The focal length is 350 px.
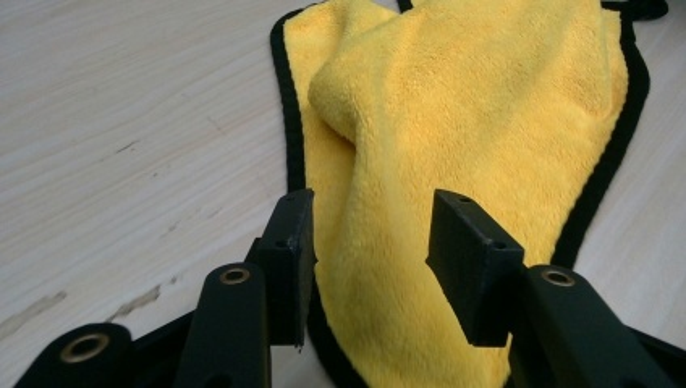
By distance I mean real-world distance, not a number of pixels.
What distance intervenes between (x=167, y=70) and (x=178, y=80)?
13 millimetres

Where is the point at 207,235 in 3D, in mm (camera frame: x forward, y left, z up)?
(163, 63, -19)

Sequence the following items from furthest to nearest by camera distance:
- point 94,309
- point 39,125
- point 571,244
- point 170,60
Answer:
point 170,60 > point 39,125 > point 571,244 > point 94,309

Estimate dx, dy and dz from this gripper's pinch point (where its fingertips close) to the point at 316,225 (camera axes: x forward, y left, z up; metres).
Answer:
(0.056, 0.022, -0.008)

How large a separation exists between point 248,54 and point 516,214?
193 millimetres

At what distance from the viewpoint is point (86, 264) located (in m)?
0.152

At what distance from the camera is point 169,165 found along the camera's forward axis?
0.183m

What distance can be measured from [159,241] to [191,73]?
0.117 metres

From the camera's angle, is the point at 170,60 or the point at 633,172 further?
the point at 170,60

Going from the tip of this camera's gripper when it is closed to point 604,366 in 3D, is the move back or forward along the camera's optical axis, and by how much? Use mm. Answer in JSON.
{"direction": "back", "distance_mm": 66}

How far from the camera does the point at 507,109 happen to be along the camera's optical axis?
215 mm

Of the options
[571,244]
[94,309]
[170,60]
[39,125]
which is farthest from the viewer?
[170,60]

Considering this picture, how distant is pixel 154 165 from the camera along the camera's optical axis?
182 millimetres

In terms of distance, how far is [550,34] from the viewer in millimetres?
242

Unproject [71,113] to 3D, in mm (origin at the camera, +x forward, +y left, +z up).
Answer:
(198, 154, 46)

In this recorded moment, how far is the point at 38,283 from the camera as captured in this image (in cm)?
14.7

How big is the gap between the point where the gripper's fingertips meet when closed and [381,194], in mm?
42

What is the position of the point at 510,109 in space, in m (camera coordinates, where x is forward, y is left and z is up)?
(0.215, -0.103, 0.052)

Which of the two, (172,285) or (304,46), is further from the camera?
(304,46)

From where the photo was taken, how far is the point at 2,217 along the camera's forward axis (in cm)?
16.2

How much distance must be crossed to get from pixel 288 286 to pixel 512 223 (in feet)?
0.456

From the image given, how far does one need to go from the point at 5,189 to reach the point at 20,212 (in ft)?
0.059

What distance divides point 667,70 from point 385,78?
0.220 metres

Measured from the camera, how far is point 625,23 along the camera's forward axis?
277mm

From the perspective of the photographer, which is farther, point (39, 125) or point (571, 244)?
point (39, 125)

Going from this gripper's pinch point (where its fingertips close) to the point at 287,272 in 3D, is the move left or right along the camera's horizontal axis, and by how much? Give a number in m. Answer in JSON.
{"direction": "left", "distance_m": 0.021}

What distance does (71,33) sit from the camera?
23.8 centimetres
